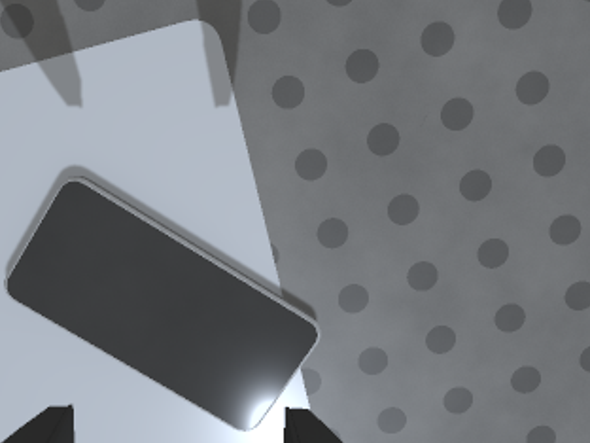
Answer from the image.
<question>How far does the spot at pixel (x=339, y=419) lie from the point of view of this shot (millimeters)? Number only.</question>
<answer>288</answer>
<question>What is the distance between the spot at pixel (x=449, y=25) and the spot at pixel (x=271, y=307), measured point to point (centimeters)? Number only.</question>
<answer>17</answer>
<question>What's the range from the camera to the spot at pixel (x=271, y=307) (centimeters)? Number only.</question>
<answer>26</answer>
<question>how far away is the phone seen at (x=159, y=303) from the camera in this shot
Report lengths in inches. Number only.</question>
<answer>10</answer>
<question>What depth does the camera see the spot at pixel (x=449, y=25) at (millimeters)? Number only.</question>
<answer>250</answer>
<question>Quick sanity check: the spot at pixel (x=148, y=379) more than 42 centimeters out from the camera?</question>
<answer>No.</answer>
